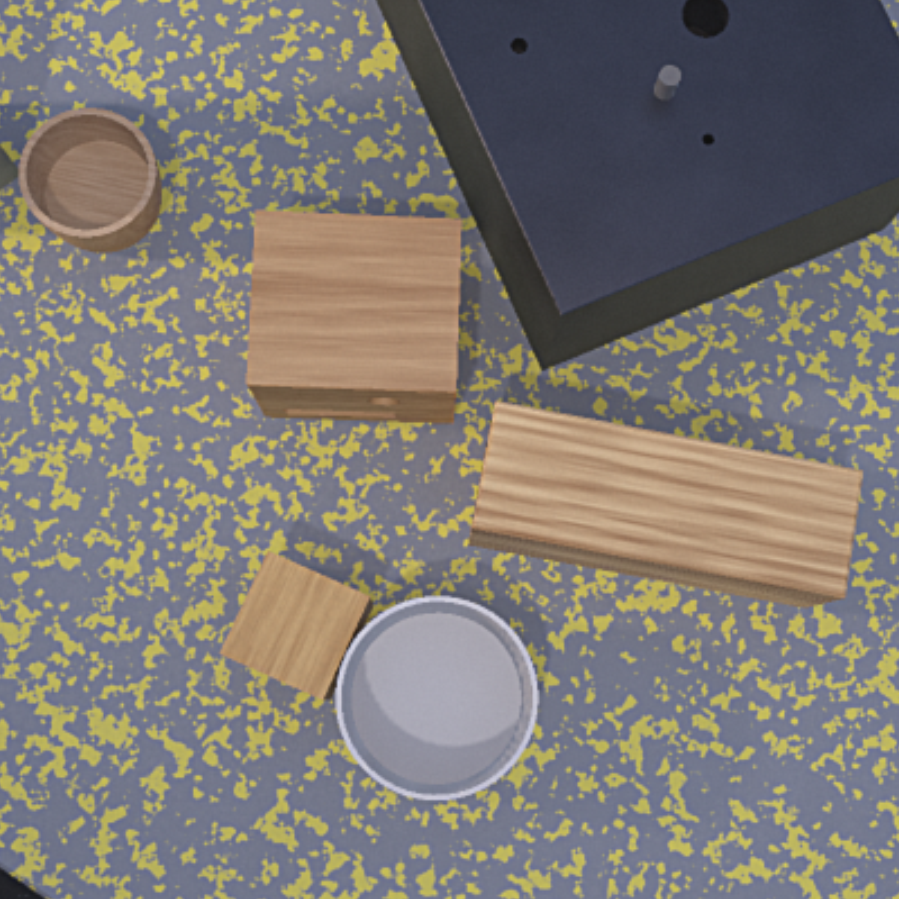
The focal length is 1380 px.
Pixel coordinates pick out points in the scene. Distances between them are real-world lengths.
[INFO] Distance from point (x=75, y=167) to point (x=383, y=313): 14 centimeters
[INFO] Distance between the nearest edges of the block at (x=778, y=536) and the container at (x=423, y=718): 2 centimeters
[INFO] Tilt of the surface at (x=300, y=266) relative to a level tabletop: 0°
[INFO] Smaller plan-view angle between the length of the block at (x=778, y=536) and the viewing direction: 84°
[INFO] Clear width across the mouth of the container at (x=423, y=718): 6 centimeters
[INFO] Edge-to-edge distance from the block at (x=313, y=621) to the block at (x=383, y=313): 5 centimeters
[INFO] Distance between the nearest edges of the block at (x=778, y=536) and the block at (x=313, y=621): 4 centimeters
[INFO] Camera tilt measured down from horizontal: 79°
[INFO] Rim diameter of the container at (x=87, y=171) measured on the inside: 4 centimeters
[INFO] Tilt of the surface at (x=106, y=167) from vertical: 90°
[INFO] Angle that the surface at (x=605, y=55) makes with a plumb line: 90°
